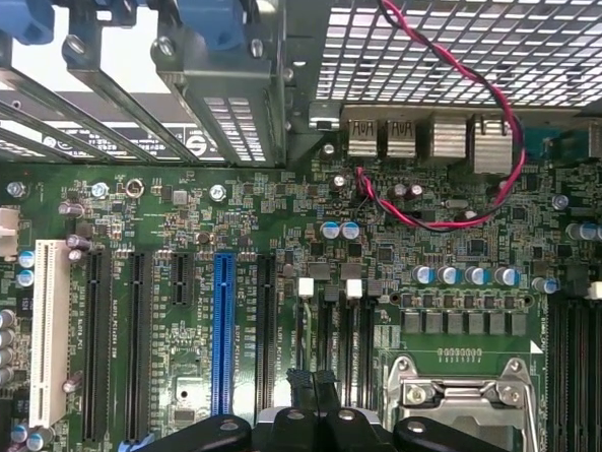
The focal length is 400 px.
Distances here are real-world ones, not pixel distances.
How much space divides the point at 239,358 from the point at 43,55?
15.2 centimetres

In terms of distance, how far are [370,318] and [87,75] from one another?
156mm

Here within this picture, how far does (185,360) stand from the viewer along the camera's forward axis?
0.196 metres

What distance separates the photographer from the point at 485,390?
195mm

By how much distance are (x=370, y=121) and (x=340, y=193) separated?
0.125ft

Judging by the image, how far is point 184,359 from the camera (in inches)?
7.72

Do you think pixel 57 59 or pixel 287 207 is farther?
pixel 287 207

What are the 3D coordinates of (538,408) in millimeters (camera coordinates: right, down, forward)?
(120, 92, 200)

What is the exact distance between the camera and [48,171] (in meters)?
0.198

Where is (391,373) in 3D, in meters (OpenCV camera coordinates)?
(0.045, 0.073, 0.198)

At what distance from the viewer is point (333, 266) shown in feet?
0.655

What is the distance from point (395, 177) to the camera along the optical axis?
0.663 feet

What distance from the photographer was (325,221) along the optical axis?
0.202 meters

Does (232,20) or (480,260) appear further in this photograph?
(480,260)

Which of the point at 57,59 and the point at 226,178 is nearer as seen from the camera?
the point at 57,59

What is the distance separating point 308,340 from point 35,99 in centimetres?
14.9

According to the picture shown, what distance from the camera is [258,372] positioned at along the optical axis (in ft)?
0.644

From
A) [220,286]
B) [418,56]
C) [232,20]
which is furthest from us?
[220,286]

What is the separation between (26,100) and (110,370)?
0.136 metres

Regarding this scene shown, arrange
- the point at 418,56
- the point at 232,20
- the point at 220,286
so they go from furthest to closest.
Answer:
1. the point at 220,286
2. the point at 418,56
3. the point at 232,20

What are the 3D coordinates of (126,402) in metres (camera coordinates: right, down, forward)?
(-0.086, 0.087, 0.192)

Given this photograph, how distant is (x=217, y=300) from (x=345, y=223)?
0.237 feet

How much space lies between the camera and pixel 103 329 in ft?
0.635
